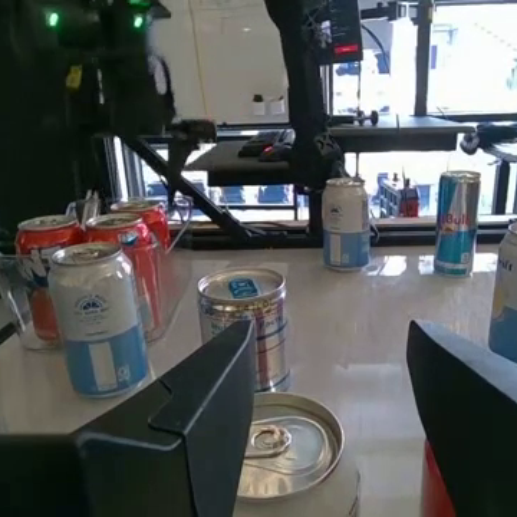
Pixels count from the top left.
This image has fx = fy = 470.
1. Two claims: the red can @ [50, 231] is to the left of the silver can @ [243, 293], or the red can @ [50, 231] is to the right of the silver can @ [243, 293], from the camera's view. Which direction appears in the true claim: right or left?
left
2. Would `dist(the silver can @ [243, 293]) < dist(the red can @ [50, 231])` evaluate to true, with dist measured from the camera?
yes
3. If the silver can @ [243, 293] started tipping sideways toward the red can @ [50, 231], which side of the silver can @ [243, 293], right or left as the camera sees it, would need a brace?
left
